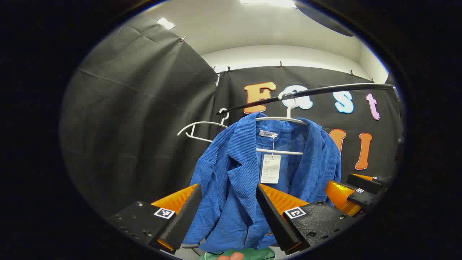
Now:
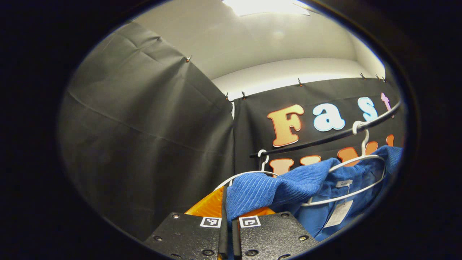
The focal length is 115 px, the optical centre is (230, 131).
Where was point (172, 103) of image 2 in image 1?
[164, 72]
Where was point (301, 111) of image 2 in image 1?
[273, 87]
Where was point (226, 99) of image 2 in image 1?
[212, 71]
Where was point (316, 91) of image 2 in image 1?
[294, 74]
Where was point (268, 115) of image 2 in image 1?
[245, 87]
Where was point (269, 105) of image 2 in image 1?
[248, 79]
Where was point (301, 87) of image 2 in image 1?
[281, 69]
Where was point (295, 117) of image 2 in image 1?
[267, 91]
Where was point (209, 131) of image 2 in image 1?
[192, 95]
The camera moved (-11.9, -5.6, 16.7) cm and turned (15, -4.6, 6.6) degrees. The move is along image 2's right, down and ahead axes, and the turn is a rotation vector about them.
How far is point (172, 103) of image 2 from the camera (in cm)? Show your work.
Same point in image 1: (164, 72)
Lens distortion: too large to triangulate
Estimated depth ≈ 51.8 cm
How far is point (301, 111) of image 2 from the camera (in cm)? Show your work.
Same point in image 1: (273, 87)
Lens distortion: too large to triangulate
Estimated depth ≈ 68.5 cm
